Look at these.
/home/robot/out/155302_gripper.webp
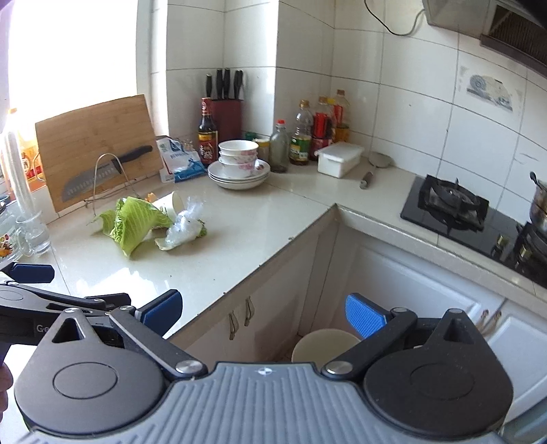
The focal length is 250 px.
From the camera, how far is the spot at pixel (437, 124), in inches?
31in
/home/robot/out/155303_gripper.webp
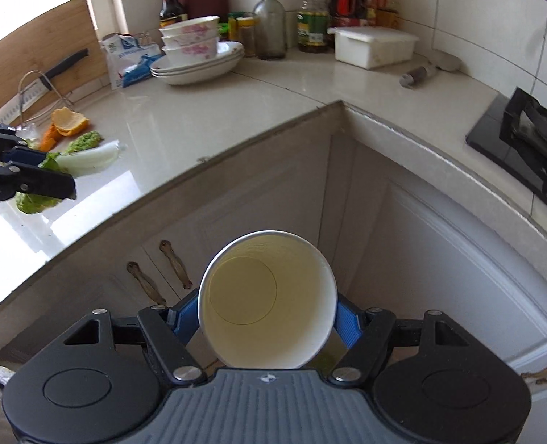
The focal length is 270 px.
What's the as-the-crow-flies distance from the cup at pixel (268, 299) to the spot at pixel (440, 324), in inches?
3in
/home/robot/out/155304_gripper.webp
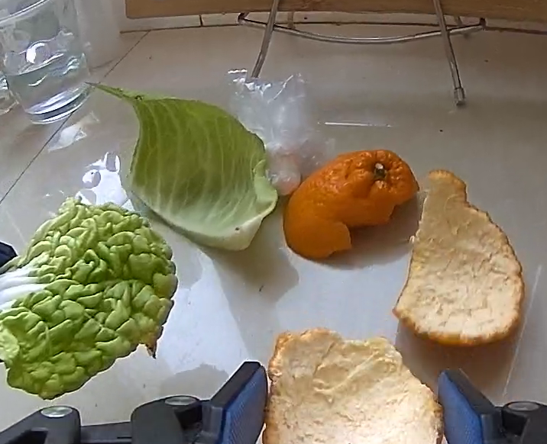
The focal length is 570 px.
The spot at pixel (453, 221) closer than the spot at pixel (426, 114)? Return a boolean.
True
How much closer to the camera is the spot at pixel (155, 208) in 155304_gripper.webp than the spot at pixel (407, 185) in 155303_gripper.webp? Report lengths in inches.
3in
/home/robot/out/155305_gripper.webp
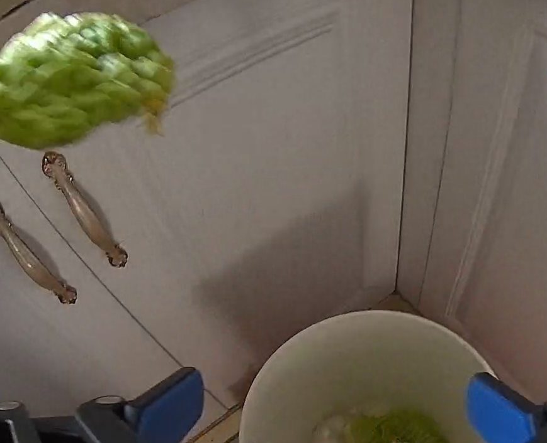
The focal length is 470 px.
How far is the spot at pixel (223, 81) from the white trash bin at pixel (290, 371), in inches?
11in
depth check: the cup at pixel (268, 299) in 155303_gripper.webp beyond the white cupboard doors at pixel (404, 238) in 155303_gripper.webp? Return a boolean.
False
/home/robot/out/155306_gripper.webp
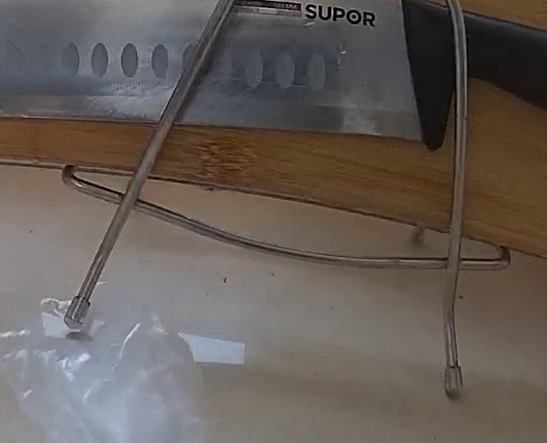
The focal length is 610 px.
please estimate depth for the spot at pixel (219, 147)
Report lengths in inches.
8in
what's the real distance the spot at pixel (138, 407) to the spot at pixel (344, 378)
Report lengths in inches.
4in
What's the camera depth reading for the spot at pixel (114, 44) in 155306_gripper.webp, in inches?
7in
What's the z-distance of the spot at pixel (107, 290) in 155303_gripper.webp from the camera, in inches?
13in
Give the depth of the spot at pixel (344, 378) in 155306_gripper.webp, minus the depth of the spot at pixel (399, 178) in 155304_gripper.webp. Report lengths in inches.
-2in
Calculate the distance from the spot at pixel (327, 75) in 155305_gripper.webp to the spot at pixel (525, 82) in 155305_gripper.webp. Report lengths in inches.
7in
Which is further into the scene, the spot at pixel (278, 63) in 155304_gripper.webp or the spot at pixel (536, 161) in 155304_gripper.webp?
The spot at pixel (278, 63) in 155304_gripper.webp
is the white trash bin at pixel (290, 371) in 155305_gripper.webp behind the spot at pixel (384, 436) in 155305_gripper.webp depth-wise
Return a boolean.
False
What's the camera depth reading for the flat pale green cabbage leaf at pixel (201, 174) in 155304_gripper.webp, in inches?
13in
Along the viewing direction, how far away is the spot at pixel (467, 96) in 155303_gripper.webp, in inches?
16in
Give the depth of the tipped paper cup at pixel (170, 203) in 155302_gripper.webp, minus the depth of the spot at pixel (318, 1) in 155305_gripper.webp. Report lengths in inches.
5in
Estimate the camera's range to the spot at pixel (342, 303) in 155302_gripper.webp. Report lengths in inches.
35in
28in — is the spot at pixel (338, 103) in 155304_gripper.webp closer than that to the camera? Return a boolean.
True
